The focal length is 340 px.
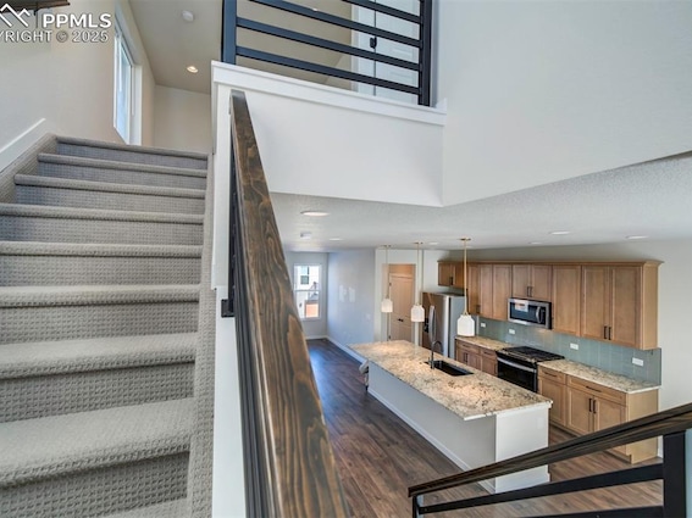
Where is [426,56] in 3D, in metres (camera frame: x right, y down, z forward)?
(0.38, -0.96, 1.60)

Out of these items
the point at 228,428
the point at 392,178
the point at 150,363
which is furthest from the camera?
the point at 392,178

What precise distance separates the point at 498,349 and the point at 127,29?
263 inches

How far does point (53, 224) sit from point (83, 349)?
0.83 meters

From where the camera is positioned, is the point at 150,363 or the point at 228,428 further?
the point at 150,363

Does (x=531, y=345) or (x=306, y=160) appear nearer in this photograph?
(x=306, y=160)

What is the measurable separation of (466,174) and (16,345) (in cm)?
182

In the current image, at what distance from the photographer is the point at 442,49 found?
1600 millimetres

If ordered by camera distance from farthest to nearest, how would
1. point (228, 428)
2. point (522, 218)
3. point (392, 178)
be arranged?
point (522, 218), point (392, 178), point (228, 428)

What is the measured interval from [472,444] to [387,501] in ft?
3.77

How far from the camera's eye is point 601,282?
4.41m

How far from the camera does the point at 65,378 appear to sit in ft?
3.74

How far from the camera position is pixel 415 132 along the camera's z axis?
58.4 inches

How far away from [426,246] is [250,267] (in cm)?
566

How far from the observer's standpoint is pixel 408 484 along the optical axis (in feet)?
11.7

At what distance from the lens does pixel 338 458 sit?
401 cm

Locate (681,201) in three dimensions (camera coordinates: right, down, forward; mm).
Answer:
(1338, -228, 1340)

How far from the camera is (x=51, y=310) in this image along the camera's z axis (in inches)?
51.8

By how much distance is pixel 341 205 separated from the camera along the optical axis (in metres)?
1.55

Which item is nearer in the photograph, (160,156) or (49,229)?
(49,229)

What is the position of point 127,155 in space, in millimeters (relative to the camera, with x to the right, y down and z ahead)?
(-1587, -754, 2484)

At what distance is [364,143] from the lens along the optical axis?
1390 mm

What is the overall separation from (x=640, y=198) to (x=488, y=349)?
194 inches
